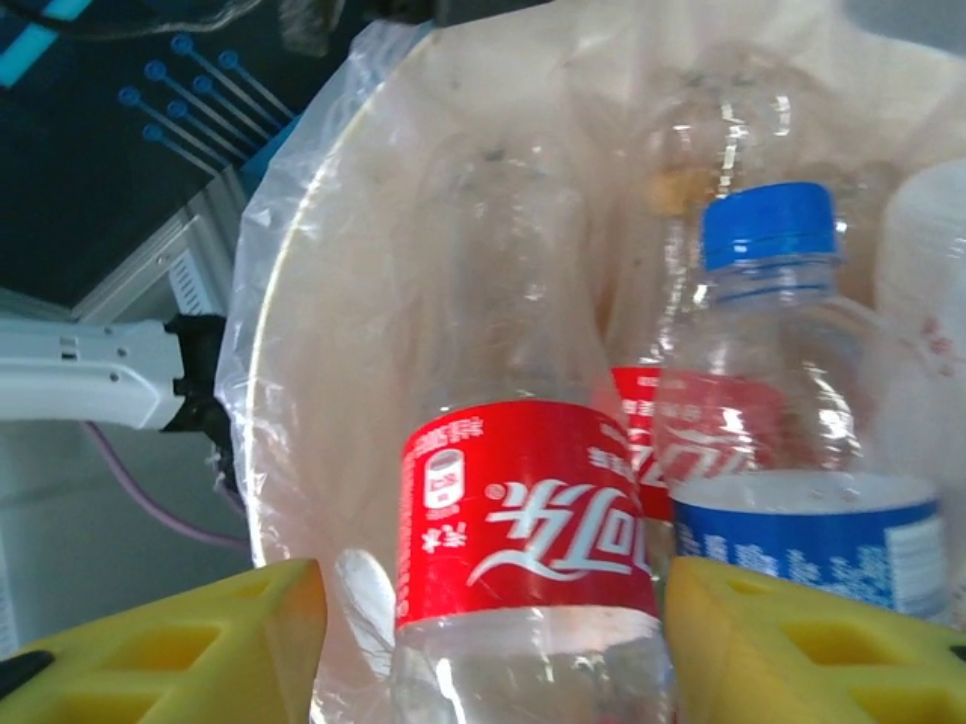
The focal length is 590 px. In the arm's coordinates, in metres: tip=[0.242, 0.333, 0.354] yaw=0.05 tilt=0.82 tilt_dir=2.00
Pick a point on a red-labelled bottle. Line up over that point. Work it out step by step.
Red-labelled bottle: at (529, 513)
Spot straight below the gripper: (547, 576)
Gap right in the image ≈ -0.004 m
Gap up in the image ≈ 0.012 m
Image right, in the arm's axes = (cos(yaw), sin(yaw)) = (cos(0.05), sin(0.05)) = (0.999, 0.050)
Image up, in the arm's axes = (-sin(yaw), cos(yaw)) = (-0.050, 0.999)
Move = gap right × image right + gap up × image up = -0.004 × (0.999, 0.050) + 0.012 × (-0.050, 0.999) = (-0.005, 0.012) m
Target = tip + move = (0.242, 0.333) + (-0.005, 0.012) = (0.237, 0.345) m
Length of the move = √((-0.005)² + 0.012²) = 0.013 m
Lined up before the move (within 0.02 m)? 0.013 < 0.02, so yes
